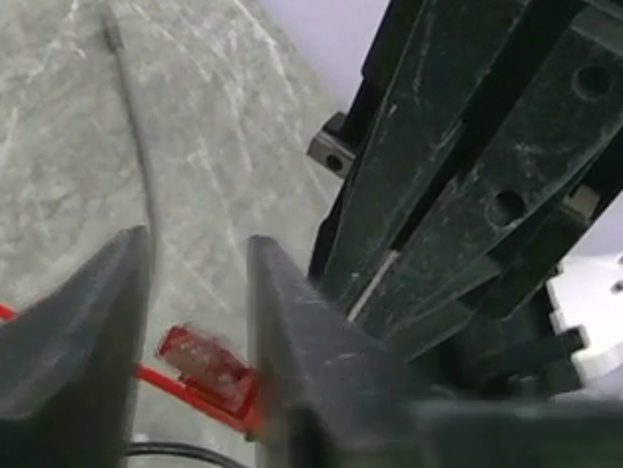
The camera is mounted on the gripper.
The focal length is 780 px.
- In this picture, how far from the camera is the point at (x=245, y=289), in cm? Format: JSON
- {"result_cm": 53.3}
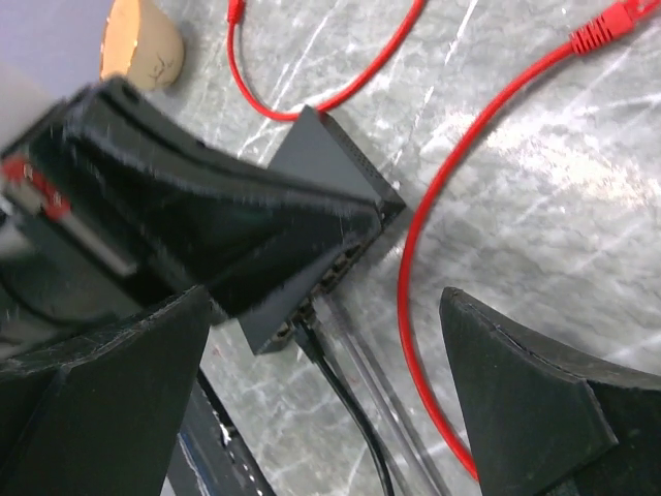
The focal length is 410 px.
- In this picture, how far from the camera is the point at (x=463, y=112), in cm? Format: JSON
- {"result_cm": 22.8}
